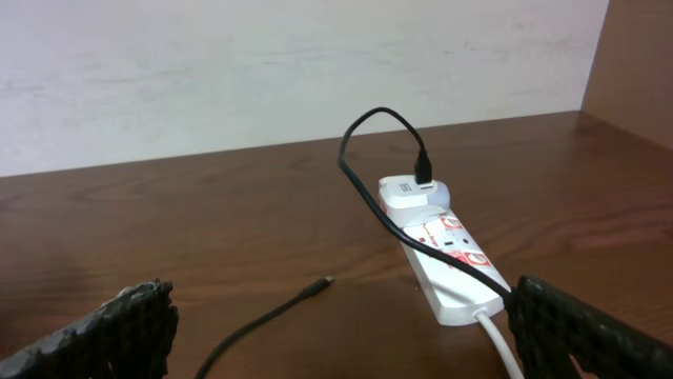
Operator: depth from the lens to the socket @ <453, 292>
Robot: Estimated at 268 mm.
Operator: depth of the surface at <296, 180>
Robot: Estimated at 492 mm.
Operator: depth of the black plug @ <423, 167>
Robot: Estimated at 338 mm.
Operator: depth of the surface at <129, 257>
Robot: Estimated at 377 mm.
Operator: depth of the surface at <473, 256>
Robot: Estimated at 295 mm.
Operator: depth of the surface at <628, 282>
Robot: Estimated at 287 mm.
